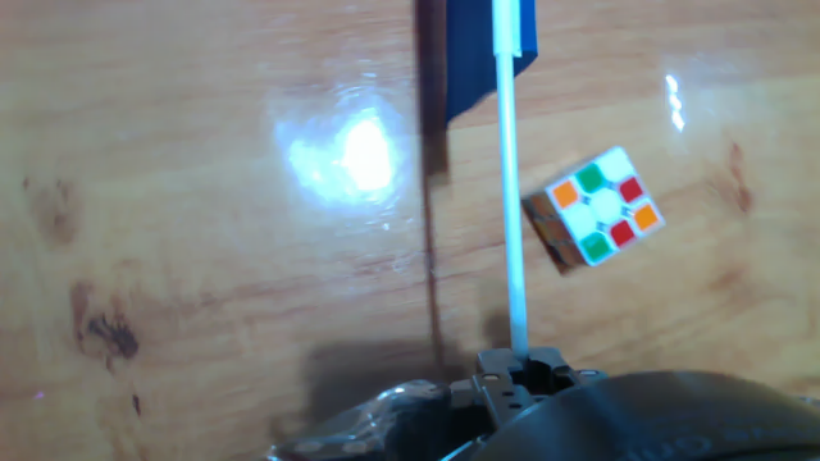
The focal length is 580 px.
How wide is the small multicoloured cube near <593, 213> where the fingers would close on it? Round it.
7 cm or so.
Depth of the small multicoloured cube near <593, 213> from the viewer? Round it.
34 cm or so.
